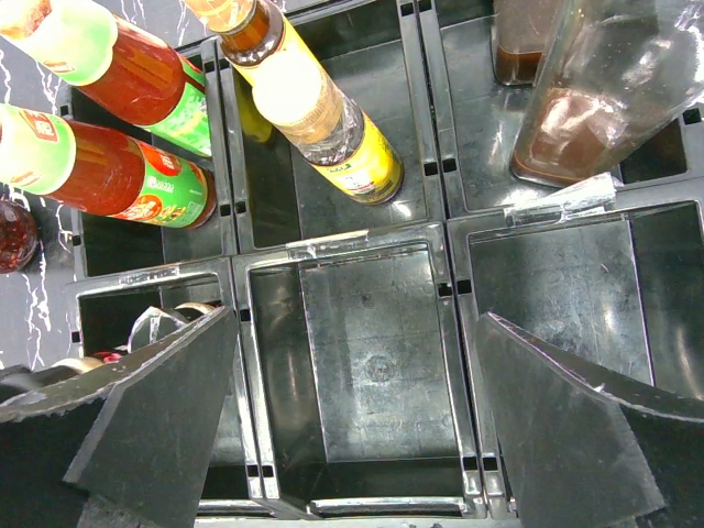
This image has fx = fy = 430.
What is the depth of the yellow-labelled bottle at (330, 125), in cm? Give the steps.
Physical span ≈ 3.4 cm
Opposite edges: (303, 153), (354, 102)
Apparent span = sqrt((354 - 303)^2 + (153 - 102)^2) = 72 px
Distance from the camera = focal length * physical span / apparent span = 430 * 3.4 / 72 = 20.3 cm
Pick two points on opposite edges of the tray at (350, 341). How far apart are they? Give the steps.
Physical span ≈ 11.7 cm
Opposite edges: (253, 398), (462, 367)
Apparent span = sqrt((462 - 253)^2 + (398 - 367)^2) = 211 px
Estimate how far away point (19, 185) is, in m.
0.21
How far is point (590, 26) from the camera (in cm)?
14.4
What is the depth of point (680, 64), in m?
0.15
